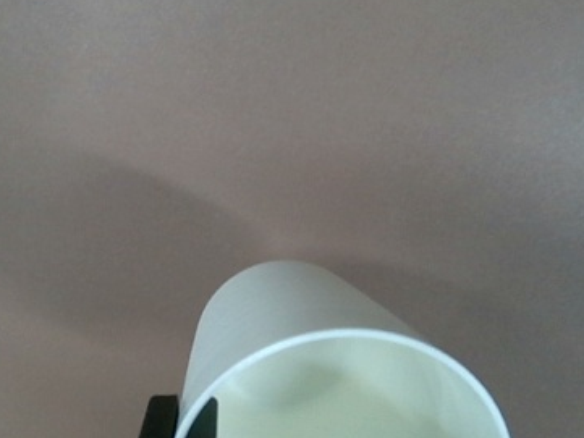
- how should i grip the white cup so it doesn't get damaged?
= hold it gently by the wall and don't squeeze hard, since it could bend or crumple.
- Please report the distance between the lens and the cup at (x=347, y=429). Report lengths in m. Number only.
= 0.215
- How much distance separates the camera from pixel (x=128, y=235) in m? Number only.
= 0.261
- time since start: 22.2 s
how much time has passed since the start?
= 22.2 seconds have passed since the start.
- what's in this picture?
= a plain white cup seen from above against a brownish-grey surface, with black gripper tips at its rim near the bottom of the photo.
